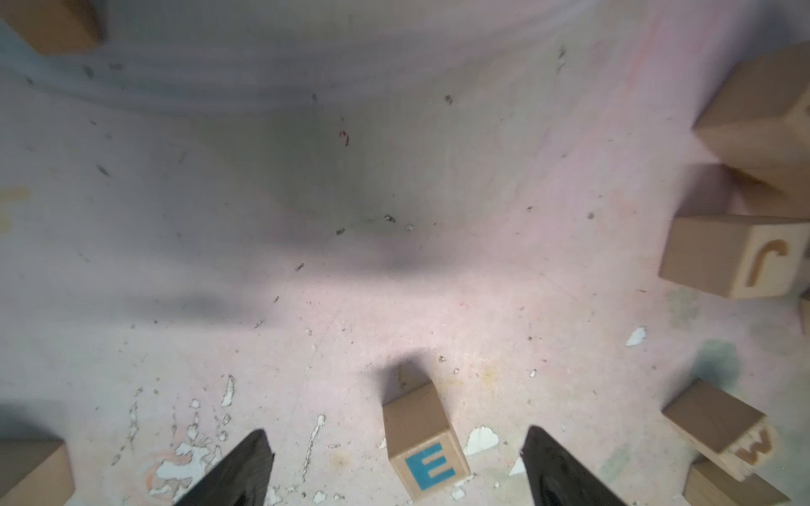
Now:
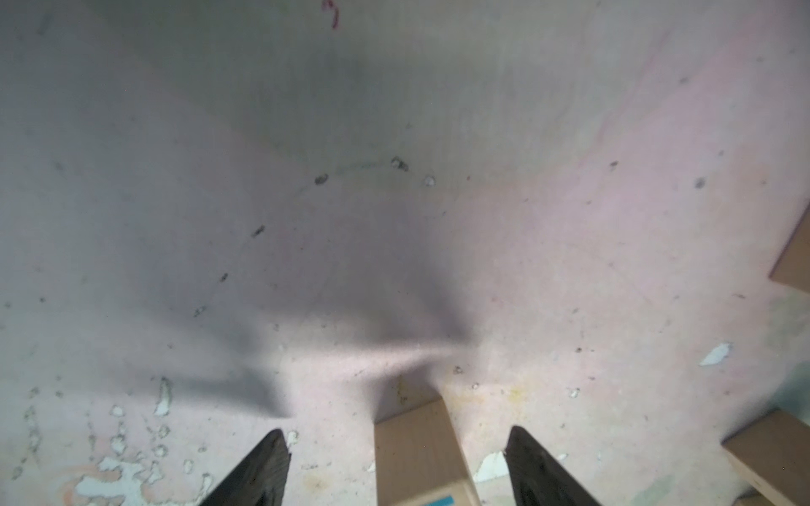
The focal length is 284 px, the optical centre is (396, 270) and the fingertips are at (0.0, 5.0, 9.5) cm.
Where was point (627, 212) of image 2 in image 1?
[545, 238]
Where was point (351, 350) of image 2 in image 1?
[363, 347]
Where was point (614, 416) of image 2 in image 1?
[568, 391]
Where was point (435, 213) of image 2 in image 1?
[415, 247]
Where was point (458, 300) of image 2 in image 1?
[436, 306]
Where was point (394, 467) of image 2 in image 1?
[398, 437]
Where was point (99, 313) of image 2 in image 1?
[191, 329]
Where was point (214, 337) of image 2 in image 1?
[267, 343]
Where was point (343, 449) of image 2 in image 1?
[359, 429]
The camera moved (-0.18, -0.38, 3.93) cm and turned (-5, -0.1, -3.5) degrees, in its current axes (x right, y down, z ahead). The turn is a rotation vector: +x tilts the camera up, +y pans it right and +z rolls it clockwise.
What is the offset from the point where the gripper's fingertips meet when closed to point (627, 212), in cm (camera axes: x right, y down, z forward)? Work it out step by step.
In image 1: (545, 238)
Lens distortion: small
Without the rotation = (545, 238) rotated by (5, 0.1, 3.5) degrees = (550, 222)
Disparity in x = 550 - 627 = -77 px
Pixels from centre = 550 - 396 = 154 px
Depth = (focal length * move right - pixels from centre * move ahead) / disparity = (284 * (-0.18) - 154 * 3.93) / (-77) = (-51.12 - 605.22) / (-77) = -656.34 / (-77) = 8.5 cm
Right of the camera: about 7.0 cm
Down from the camera: about -1.6 cm
From the fingertips = (right, down, depth) - fingertips = (7.0, -1.6, 8.5) - (0.0, 5.0, 9.5) = (7.0, -6.6, -1.0) cm
Would closing now pinch that exact spot? no
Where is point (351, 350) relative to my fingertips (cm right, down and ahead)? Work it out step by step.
In image 1: (363, 347)
Lens distortion: small
Without the rotation = (363, 347) rotated by (5, 0.1, 3.5) degrees = (360, 319)
Disparity in y = 319 - 350 = -31 px
Pixels from centre = 319 - 270 = 49 px
Depth = (focal length * move down - pixels from centre * move ahead) / disparity = (284 * (-0.38) - 49 * 3.93) / (-31) = (-107.92 - 192.57) / (-31) = -300.49 / (-31) = 9.7 cm
Right of the camera: about -1.5 cm
Down from the camera: about 2.5 cm
From the fingertips = (right, down, depth) - fingertips = (-1.5, 2.5, 9.7) - (0.0, 5.0, 9.5) = (-1.5, -2.5, 0.2) cm
Would closing now pinch that exact spot? no
